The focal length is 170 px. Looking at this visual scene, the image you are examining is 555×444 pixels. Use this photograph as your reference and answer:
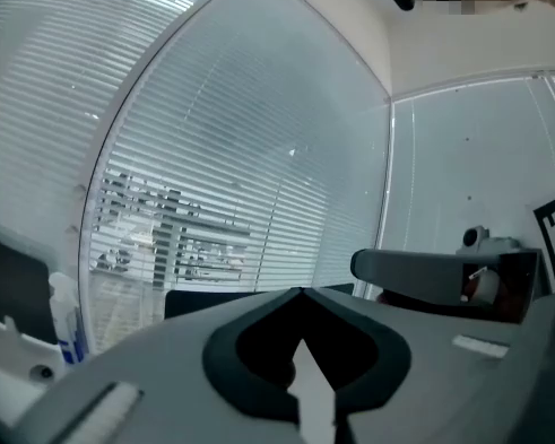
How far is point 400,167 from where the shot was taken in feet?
2.814

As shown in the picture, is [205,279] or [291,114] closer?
[205,279]

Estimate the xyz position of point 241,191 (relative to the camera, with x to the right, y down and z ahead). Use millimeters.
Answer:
(-101, -84, 469)

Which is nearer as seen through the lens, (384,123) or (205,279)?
(205,279)

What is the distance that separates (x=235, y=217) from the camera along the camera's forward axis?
470 mm

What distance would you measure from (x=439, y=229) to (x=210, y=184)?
1037 millimetres

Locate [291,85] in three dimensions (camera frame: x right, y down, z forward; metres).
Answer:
(0.034, -0.479, 0.491)

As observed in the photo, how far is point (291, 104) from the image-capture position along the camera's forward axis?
1.656ft

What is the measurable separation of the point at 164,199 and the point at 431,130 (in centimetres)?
134.1

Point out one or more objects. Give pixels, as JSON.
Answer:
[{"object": "spray bottle", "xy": [63, 315]}]

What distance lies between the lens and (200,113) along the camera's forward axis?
0.376 m

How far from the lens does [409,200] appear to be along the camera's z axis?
2.624ft

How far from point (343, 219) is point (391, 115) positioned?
0.914 metres

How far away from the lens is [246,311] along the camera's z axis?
0.262ft

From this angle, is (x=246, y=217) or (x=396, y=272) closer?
(x=396, y=272)

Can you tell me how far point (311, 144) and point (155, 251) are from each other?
581 millimetres

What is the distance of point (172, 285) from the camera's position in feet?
1.296

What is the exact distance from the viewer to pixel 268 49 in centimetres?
42.0
